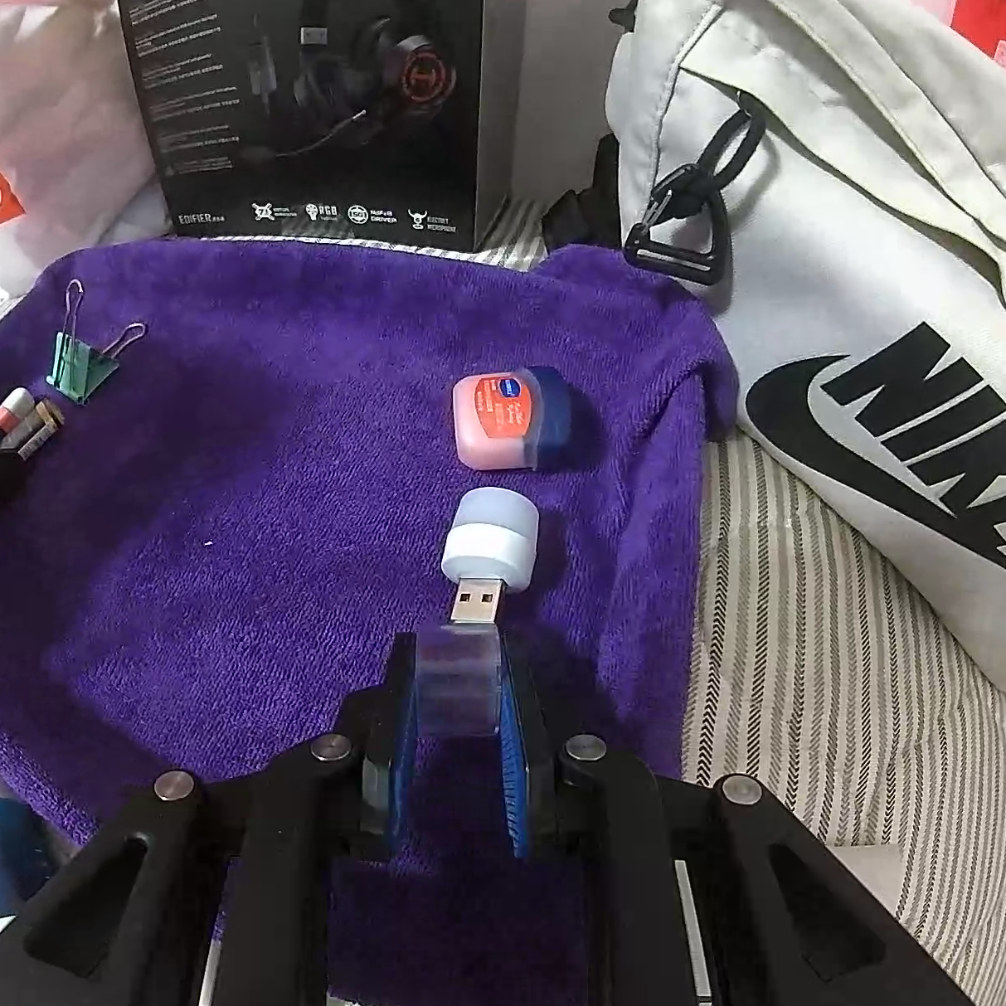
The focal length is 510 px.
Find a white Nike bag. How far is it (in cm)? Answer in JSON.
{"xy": [863, 288], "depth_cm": 9.5}
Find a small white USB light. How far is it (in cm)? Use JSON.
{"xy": [490, 541], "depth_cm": 12.3}
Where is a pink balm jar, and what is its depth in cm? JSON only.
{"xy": [507, 420], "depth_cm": 14.8}
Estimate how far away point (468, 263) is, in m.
0.17
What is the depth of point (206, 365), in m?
0.19
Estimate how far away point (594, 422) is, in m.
0.17
